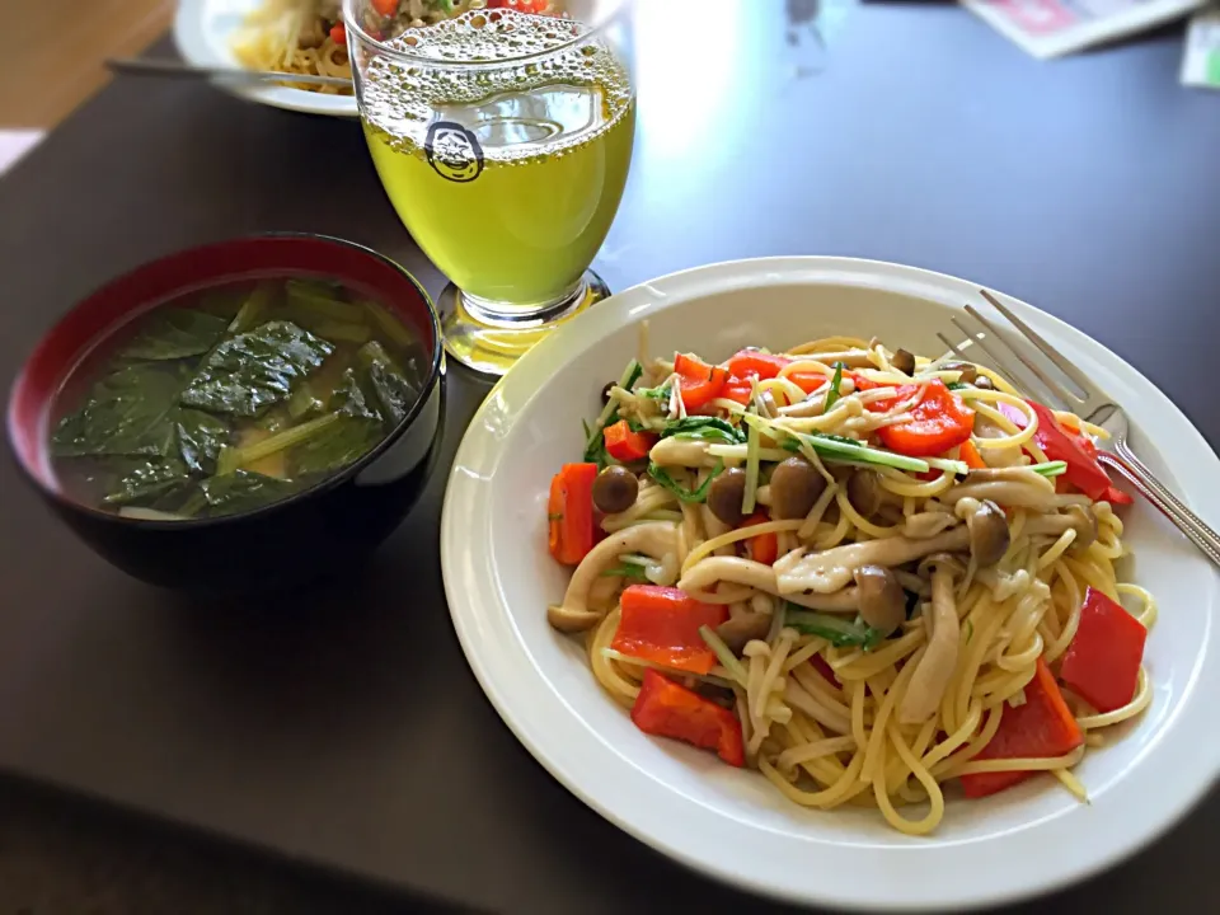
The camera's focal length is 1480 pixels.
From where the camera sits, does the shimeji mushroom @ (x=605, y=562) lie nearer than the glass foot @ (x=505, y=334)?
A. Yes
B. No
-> A
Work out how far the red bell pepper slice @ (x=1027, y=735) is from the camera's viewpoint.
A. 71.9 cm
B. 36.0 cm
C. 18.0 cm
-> B
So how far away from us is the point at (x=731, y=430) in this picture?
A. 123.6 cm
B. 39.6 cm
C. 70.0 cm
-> B
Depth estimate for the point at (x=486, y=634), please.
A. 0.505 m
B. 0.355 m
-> B
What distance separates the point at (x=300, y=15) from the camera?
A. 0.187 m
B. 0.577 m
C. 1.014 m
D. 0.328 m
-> B
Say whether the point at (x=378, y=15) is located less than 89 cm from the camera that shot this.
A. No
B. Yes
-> B
